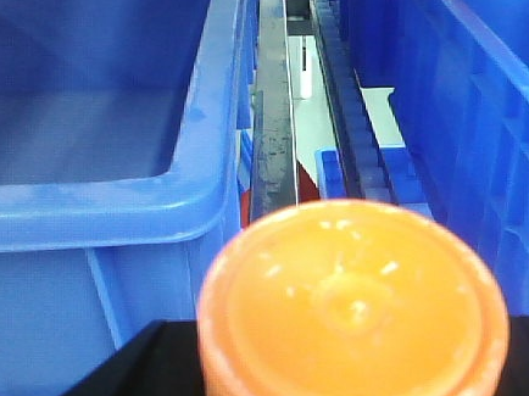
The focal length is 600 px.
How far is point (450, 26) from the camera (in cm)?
38.7
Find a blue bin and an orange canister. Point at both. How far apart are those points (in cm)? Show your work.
Blue bin: at (106, 32), depth ≈ 57.0 cm
Orange canister: at (352, 324), depth ≈ 8.5 cm
Difference across the image ≈ 26.8 cm
Depth difference = 57.0 − 8.5 = 48.5 cm
Distance = √(difference across the image² + depth difference²) = √(26.8² + 48.5²) = 55.4 cm
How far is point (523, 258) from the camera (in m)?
0.305
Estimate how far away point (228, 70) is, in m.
0.247
